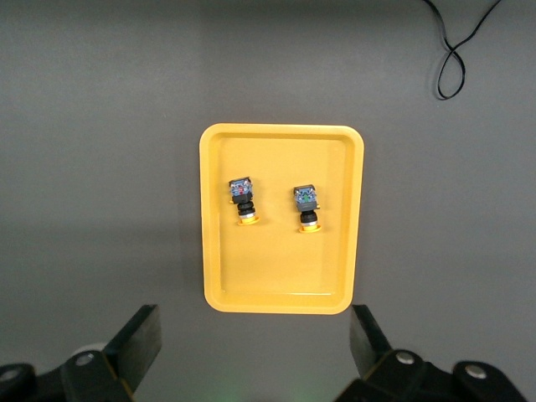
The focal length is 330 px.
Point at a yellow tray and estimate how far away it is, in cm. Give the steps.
Location: (263, 267)
Opposite edges: (279, 312), (282, 125)
Span in the image = √((282 − 279)² + (312 − 125)²) = 187 px
True span ≈ 33.6 cm
Depth = focal length × true span ÷ span in the image = 330 × 33.6 ÷ 187 = 59.3 cm
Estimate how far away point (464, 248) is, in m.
0.58
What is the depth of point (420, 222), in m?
0.57
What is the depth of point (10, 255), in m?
0.61
